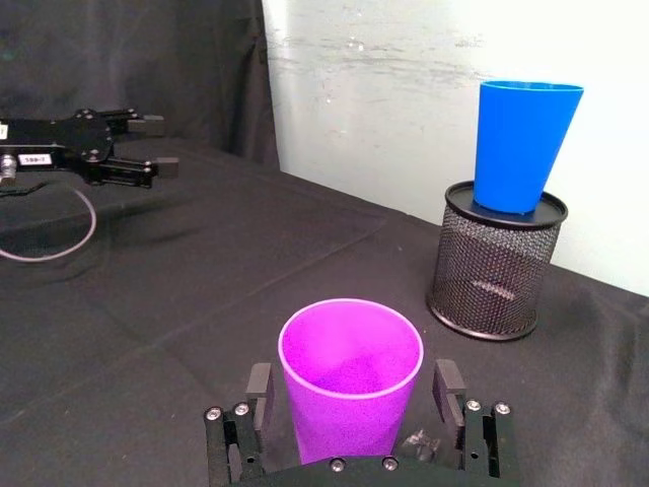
the camera and the surface at (454, 286) more than 60 cm apart?
(A) No
(B) Yes
A
Is the surface at (534, 73) less than 92 cm out from the lens?
(A) Yes
(B) No
A
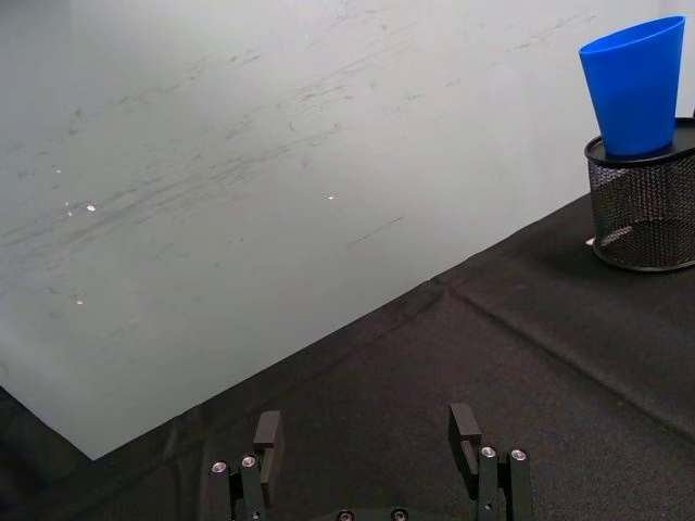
the camera and the surface at (46, 154) more than 110 cm apart?
(A) Yes
(B) No
B
Is the surface at (432, 369) less than 69 cm out from the lens?
(A) Yes
(B) No
A
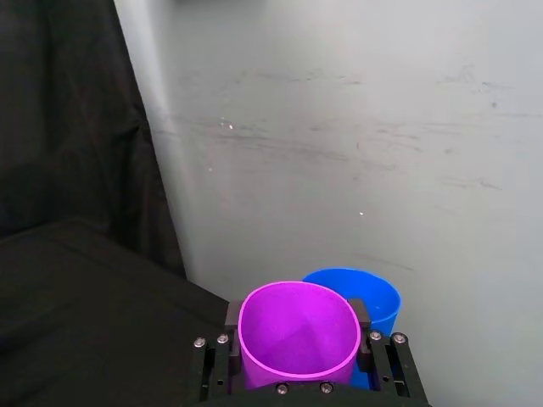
the camera and the surface at (299, 234) more than 100 cm apart?
(A) No
(B) Yes
A
Is the surface at (272, 119) less than 100 cm out from the lens?
(A) No
(B) Yes
B
